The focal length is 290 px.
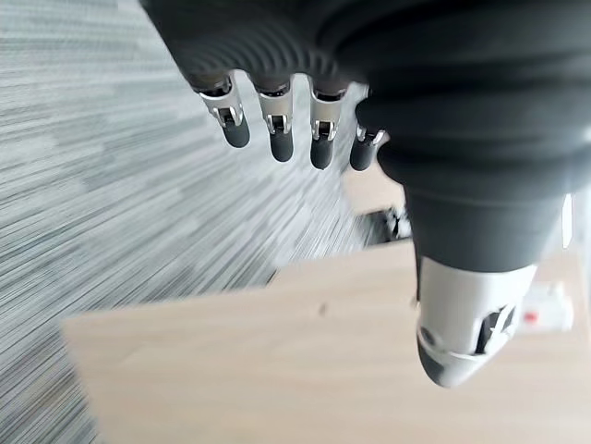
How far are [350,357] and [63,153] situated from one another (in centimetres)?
75.8

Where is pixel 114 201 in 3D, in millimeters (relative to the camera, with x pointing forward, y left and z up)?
(733, 475, 93)

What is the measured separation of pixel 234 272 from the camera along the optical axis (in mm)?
1061

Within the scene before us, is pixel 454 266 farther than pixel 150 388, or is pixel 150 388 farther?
pixel 150 388

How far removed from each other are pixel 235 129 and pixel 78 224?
68.0cm

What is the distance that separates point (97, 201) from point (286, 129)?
71.8 centimetres

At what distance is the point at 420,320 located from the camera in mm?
78

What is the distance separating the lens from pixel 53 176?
62.9 cm

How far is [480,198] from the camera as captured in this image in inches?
2.04

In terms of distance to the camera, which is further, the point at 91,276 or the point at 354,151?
the point at 91,276

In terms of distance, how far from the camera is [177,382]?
422mm

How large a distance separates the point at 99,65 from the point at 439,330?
100.5 centimetres

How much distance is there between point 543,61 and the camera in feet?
0.131

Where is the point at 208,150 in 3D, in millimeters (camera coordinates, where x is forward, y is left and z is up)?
(1050, 340, 318)

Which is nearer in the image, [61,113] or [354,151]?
[354,151]

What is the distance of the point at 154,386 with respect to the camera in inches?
17.69

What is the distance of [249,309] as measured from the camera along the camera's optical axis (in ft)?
1.105

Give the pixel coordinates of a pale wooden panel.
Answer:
(278, 362)
